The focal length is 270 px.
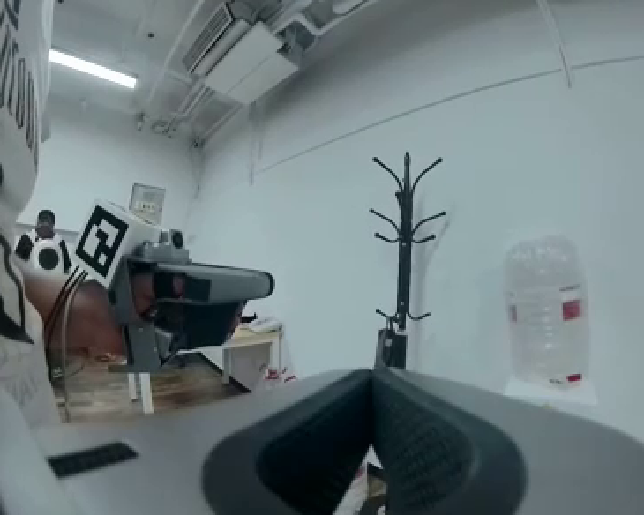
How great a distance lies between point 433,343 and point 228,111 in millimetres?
3685

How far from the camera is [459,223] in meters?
1.117

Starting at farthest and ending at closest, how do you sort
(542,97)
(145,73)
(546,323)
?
(145,73) > (542,97) > (546,323)

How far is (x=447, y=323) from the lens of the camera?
3.700ft

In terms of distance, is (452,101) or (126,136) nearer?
(452,101)

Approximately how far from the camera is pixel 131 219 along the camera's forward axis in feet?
0.724

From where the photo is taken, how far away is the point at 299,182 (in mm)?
2077

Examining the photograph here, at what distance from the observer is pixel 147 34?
209.0 centimetres

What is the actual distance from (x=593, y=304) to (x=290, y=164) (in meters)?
2.210

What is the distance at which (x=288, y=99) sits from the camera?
7.810ft

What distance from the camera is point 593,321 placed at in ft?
2.218

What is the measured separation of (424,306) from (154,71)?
12.817 feet

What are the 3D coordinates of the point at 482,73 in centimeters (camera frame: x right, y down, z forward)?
(80.4, -95.3, 102.5)

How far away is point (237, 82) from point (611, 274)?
9.997 ft

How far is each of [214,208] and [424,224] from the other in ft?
9.614

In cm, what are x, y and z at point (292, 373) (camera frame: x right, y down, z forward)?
(-23.3, 84.9, 191.8)

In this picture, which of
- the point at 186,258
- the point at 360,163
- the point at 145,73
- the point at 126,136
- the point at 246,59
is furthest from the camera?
the point at 126,136

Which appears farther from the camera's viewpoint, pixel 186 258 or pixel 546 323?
pixel 546 323

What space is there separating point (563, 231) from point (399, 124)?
1060 millimetres

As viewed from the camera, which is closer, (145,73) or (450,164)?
(450,164)

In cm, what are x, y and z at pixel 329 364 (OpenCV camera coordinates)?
(3.3, 67.8, 165.3)

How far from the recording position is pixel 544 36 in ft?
2.507

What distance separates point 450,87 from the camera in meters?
1.162
